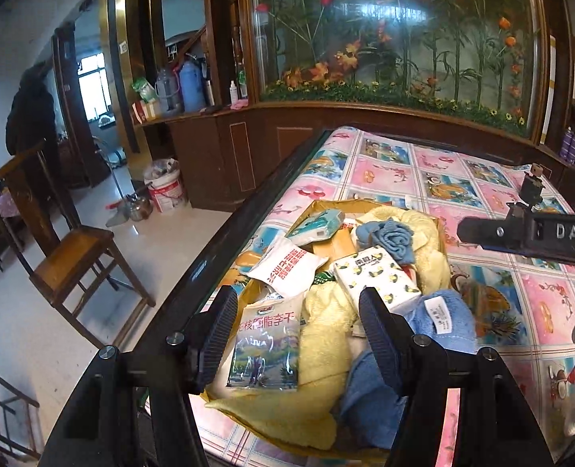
What distance separates the surface at (446, 119) from the camera, in inches?
Answer: 39.3 inches
Which object, the surface at (299, 178) or the surface at (272, 144), has more distance to the camera?
Answer: the surface at (272, 144)
how far between the surface at (299, 178) and the surface at (446, 119)
Use inches.
Answer: 43.0 inches
how far away is the surface at (172, 98) from the camera in this shot
Use inches.
Answer: 52.7 inches
Distance from the surface at (368, 321) to the surface at (161, 354), in inches?
Answer: 3.3 inches
